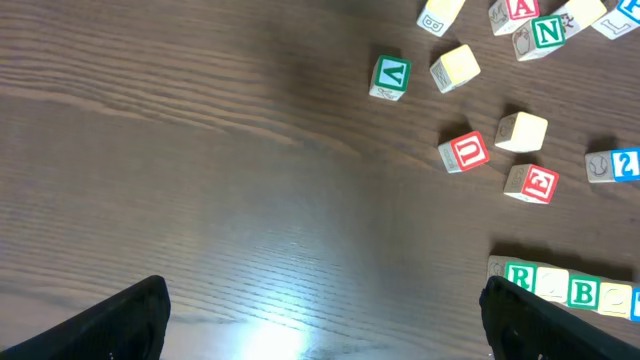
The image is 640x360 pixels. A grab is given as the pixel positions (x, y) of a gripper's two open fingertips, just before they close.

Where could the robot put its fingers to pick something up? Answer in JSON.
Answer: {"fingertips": [[444, 100], [448, 47]]}

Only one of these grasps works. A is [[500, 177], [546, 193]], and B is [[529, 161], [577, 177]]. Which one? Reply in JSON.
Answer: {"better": "A", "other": "finger_hits_object"}

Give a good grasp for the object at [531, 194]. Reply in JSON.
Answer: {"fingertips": [[491, 175], [555, 194]]}

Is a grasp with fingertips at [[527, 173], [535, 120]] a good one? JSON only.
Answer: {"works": false, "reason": "blocked"}

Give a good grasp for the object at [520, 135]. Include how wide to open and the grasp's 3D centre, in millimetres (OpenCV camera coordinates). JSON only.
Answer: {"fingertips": [[481, 124], [546, 146]], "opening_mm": 70, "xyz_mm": [191, -45, 322]}

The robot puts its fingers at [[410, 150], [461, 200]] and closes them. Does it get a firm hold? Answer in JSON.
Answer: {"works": false, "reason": "slips"}

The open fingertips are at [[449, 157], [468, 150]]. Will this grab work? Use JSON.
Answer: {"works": false, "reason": "too_narrow"}

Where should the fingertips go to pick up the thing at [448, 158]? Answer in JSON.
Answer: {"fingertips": [[441, 124], [473, 183]]}

